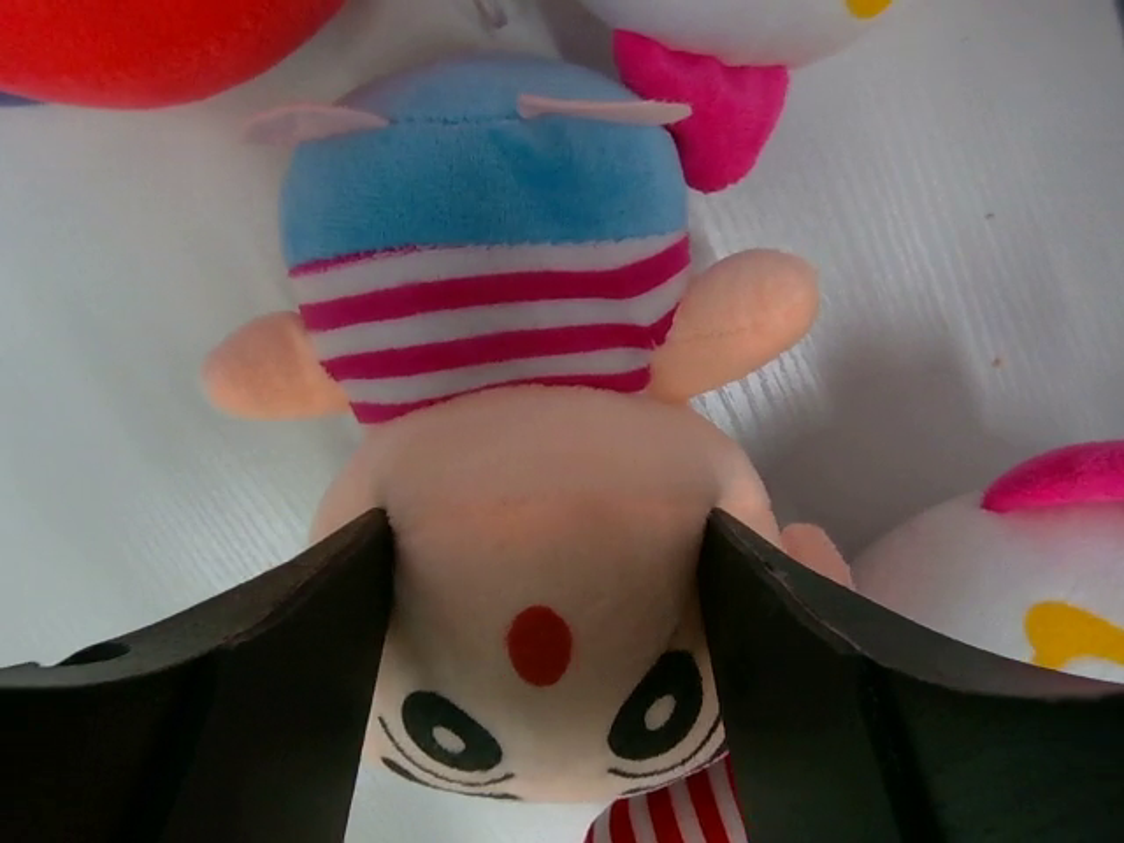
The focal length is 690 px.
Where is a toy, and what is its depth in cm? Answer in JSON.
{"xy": [510, 317], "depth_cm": 13.5}
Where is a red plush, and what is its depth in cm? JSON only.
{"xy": [108, 53], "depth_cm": 12.5}
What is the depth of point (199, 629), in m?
0.08
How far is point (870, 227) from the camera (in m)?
0.19
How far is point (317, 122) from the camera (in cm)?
13.1
